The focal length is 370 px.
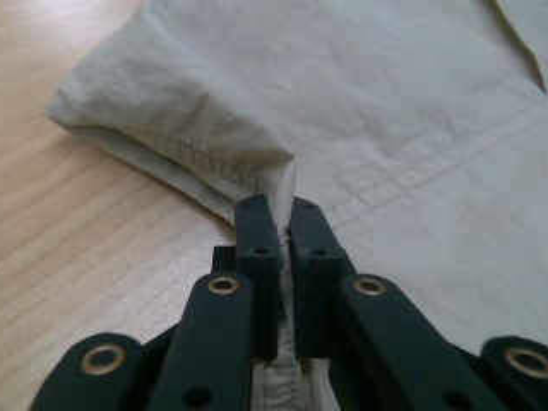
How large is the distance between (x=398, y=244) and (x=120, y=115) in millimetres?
88

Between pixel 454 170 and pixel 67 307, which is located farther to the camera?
pixel 454 170

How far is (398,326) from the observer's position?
6.2 cm

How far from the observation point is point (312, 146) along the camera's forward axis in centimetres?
13.2

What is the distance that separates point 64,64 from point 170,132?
0.08 meters

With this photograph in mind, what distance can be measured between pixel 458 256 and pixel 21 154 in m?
0.15

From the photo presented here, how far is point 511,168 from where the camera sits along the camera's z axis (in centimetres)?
13.5

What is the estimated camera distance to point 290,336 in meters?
0.08

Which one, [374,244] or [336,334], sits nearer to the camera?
[336,334]

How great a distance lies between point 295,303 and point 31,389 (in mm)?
75

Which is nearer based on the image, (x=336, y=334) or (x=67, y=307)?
(x=336, y=334)

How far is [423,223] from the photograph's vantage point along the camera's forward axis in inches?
4.48

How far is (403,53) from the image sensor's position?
0.17 meters

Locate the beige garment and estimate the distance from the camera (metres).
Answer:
(413,112), 0.148 metres

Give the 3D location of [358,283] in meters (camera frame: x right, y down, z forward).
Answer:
(0.016, 0.015, 0.074)

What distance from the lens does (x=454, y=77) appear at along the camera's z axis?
16.6cm

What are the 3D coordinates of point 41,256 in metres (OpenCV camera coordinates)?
(-0.073, 0.016, 0.110)

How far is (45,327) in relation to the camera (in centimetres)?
10.1
